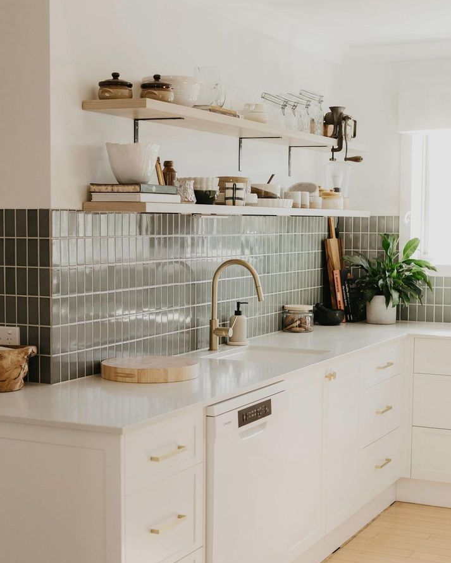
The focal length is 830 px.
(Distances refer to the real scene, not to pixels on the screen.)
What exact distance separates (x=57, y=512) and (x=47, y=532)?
0.07 meters

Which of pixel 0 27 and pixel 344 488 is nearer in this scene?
pixel 0 27

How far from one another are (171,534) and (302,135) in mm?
2027

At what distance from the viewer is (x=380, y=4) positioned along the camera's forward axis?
393cm

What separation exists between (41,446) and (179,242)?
1.36 meters

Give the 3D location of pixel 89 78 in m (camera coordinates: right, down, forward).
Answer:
(-0.49, -0.73, 2.96)

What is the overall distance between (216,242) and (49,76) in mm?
1280

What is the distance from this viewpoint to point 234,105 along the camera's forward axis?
11.6 ft

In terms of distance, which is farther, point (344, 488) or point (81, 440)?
point (344, 488)

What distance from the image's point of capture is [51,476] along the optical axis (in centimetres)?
236

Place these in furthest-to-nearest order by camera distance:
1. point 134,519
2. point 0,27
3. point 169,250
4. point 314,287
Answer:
point 314,287 > point 169,250 > point 0,27 > point 134,519

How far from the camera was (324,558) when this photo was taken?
12.2 ft

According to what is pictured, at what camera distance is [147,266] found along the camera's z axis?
331 cm

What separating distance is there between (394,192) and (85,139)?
2585mm

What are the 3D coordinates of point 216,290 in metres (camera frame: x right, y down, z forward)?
(-0.04, 0.04, 3.68)

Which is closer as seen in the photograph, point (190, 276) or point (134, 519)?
point (134, 519)

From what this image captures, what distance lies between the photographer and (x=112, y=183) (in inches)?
121

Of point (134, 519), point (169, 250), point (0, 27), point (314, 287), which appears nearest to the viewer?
point (134, 519)

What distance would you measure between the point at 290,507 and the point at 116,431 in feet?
4.12

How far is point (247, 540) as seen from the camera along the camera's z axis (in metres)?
2.89

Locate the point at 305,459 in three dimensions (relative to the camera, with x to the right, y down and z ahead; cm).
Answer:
(32, 72, 335)

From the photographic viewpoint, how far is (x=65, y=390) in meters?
2.74

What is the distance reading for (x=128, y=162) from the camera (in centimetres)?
290
